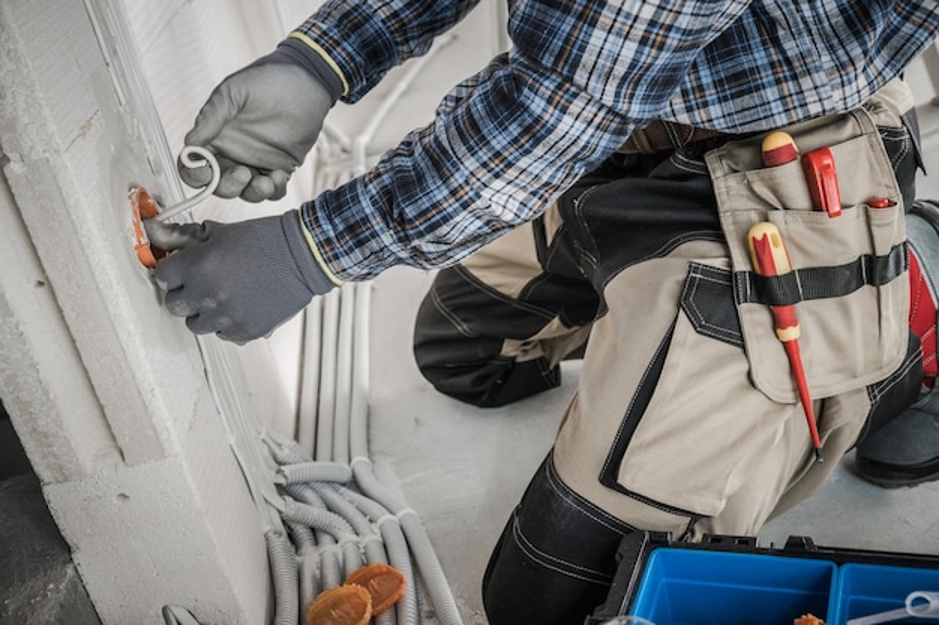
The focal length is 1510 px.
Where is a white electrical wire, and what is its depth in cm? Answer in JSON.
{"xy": [206, 189], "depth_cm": 132.7}
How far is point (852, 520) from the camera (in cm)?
169.6
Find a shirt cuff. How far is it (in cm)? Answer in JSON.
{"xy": [308, 255], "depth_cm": 135.6}
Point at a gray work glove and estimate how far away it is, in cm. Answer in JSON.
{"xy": [237, 275], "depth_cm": 132.5}
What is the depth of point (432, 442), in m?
1.910
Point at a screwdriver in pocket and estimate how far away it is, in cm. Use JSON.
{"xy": [783, 315], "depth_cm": 140.7}
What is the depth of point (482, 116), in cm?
131.1
